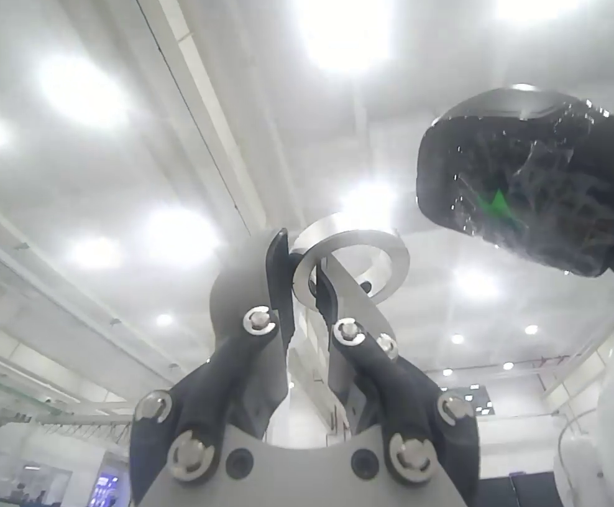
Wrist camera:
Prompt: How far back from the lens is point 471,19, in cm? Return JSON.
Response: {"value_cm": 299.7}

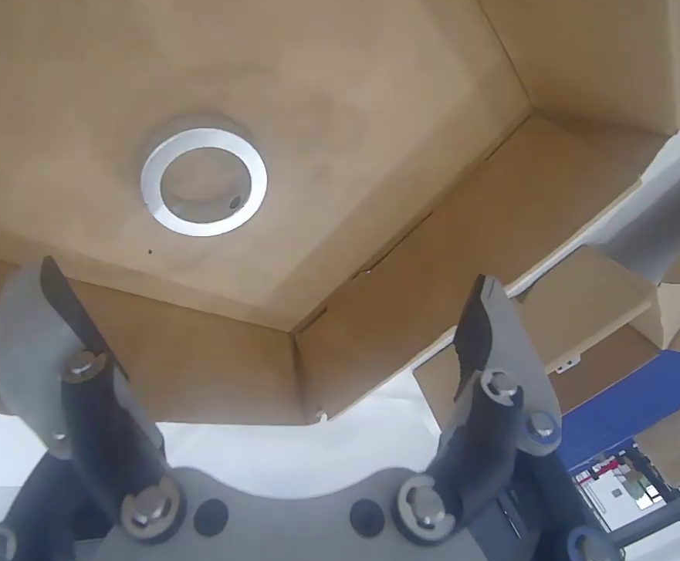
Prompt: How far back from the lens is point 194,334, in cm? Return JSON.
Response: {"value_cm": 20.2}

